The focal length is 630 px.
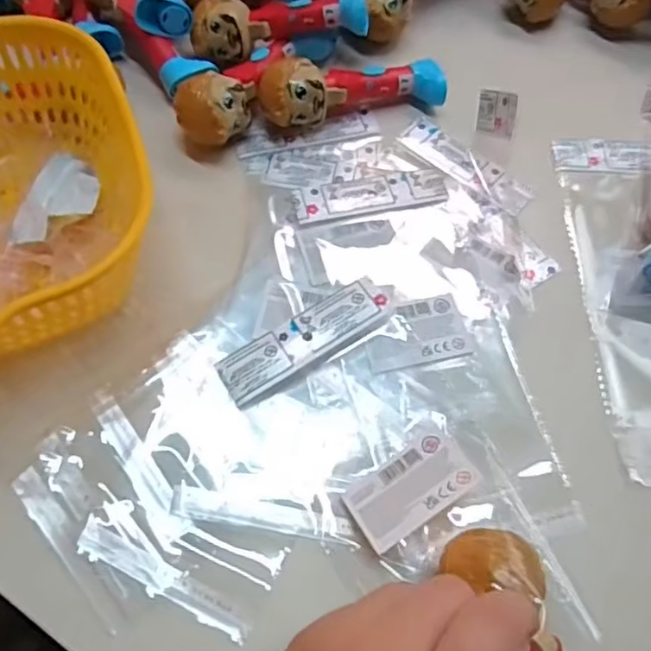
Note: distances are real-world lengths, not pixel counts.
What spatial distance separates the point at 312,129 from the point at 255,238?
0.329ft

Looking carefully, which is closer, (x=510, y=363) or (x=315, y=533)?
(x=315, y=533)

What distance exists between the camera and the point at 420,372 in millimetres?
349

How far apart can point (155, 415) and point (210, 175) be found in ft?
0.54

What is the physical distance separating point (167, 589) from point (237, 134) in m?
0.28

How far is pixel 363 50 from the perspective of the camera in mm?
474

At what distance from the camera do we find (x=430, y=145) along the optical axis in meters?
0.43

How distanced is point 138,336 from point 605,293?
0.28 meters

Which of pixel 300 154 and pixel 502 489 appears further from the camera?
pixel 300 154

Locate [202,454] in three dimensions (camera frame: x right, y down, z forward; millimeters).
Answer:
(-64, 67, 328)

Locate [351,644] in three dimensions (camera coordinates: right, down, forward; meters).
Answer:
(0.009, 0.105, 0.208)

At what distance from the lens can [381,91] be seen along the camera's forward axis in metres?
0.43

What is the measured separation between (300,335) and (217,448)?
0.245 feet

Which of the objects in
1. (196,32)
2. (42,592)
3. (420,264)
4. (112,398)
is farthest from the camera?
(196,32)

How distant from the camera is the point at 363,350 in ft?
1.17

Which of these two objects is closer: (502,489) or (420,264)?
(502,489)

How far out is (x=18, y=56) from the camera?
376 millimetres

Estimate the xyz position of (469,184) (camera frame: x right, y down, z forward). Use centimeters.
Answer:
(9.6, -9.4, 41.3)

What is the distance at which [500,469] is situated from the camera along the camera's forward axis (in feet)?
1.07

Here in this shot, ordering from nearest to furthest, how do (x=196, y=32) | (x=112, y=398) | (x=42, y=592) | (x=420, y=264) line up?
1. (x=42, y=592)
2. (x=112, y=398)
3. (x=420, y=264)
4. (x=196, y=32)

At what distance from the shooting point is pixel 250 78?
422 millimetres

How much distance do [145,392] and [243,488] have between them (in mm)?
76

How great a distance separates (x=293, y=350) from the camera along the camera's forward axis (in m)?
0.34
